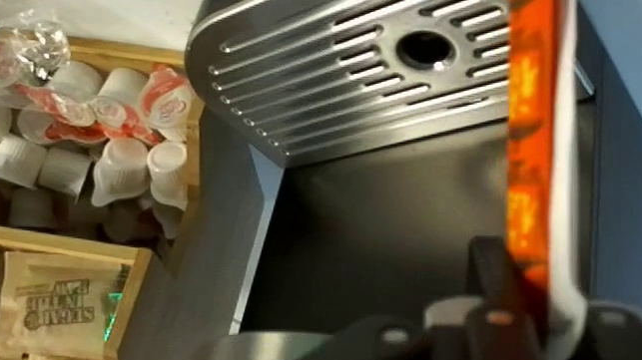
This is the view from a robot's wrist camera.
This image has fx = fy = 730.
Q1. Check: pixel column 241, row 201 nearer than 8 in to camera?
A1. no

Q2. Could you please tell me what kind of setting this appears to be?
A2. A coffee or drinks station

Q3. What distance is pixel column 522, row 220 from the camera at? No need to be exact. Tell me briefly.
A3. Its depth is about 6 in.

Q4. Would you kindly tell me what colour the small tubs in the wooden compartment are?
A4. The small tubs are white.

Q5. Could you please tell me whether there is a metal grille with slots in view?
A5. Yes, there is.

Q6. Would the orange stick at column 534, row 48 be farther from the viewpoint than pixel column 154, row 215?
A6. no

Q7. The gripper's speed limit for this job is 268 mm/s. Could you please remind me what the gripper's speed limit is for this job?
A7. The gripper's speed limit is 268 mm/s.

